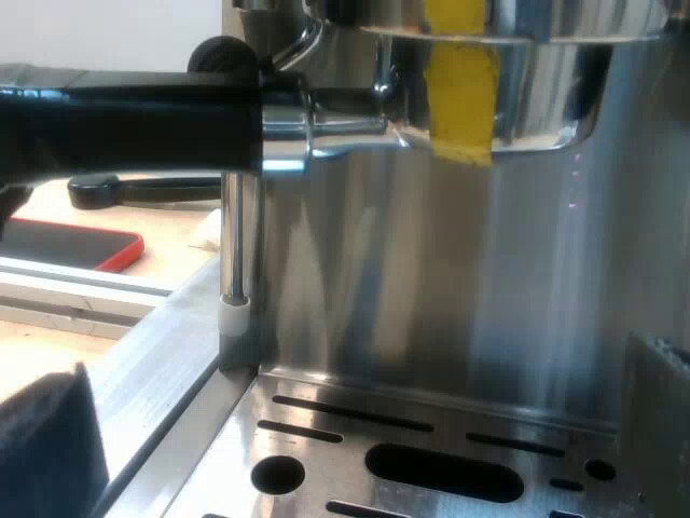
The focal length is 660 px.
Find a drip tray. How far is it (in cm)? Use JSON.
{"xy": [303, 448], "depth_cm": 24.4}
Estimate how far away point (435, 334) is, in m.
0.26
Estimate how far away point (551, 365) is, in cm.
25.7
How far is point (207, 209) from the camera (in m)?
0.59
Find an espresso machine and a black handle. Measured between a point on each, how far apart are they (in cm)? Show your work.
Espresso machine: at (444, 331), depth: about 26.3 cm
Black handle: at (68, 121), depth: about 17.0 cm
Difference across the image: about 12.6 cm
Depth difference = 26.3 - 17.0 = 9.3 cm
Total distance = sqrt(difference across the image^2 + depth difference^2) = sqrt(12.6^2 + 9.3^2) = 15.7 cm
